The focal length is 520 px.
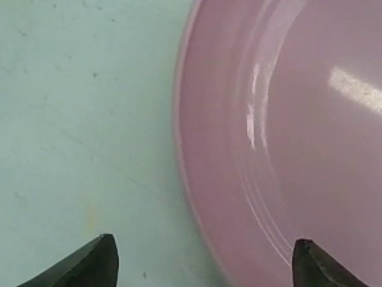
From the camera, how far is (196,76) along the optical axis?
19.5 centimetres

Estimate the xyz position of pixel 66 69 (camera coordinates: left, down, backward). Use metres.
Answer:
(0.053, -0.031, -0.228)

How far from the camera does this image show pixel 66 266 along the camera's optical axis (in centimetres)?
11.6

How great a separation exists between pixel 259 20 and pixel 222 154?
0.053 metres

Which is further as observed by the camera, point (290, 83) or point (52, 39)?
point (52, 39)

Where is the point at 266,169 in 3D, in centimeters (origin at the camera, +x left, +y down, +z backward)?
(-3.0, 1.1, -20.1)

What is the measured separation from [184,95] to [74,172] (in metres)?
0.067

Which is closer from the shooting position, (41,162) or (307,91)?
(307,91)

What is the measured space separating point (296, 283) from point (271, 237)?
0.060m

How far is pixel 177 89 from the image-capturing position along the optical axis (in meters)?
0.185

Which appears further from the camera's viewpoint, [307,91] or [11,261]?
[11,261]

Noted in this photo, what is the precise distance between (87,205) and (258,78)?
0.089m

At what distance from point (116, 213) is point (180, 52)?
7.5 cm

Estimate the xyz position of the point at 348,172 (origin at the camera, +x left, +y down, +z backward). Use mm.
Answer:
(-59, 11, -192)

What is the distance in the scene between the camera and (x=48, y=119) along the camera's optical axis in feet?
0.754

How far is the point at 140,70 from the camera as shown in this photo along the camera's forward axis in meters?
0.218

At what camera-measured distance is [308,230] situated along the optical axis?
0.642ft

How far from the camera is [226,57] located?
207mm

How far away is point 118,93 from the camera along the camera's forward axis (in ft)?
0.725

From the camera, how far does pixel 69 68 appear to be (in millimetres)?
228

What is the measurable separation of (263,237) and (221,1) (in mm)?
90
